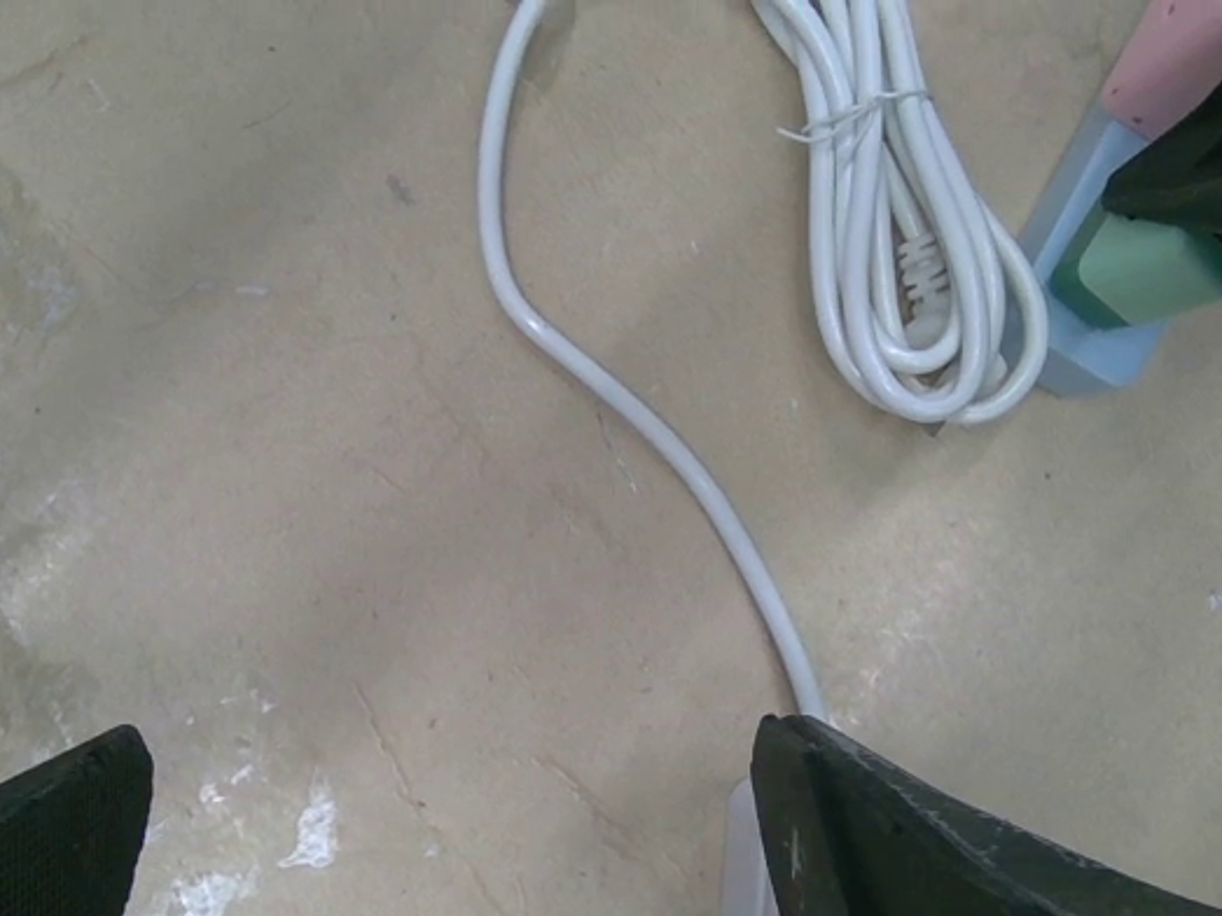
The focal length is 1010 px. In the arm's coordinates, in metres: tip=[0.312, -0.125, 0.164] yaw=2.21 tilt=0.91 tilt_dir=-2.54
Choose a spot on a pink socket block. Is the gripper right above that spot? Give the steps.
Pink socket block: at (1148, 103)
Where the gripper would land: (460, 685)
Gap right in the picture ~ 0.193 m
Gap up in the picture ~ 0.166 m
Picture right, in the arm's axes = (cos(yaw), sin(yaw)) = (cos(2.21), sin(2.21)) = (-0.597, 0.803)
Picture up, in the arm's axes = (-sin(yaw), cos(yaw)) = (-0.803, -0.597)
Move = gap right * picture right + gap up * picture up = 0.193 * (-0.597, 0.803) + 0.166 * (-0.803, -0.597) = (-0.249, 0.056) m
Goal = tip + move = (0.312, -0.125) + (-0.249, 0.056) = (0.063, -0.069) m
Distance to move = sqrt((-0.249)**2 + 0.056**2) = 0.255 m
Lined up (within 0.02 m)? 0.255 >= 0.02, so no
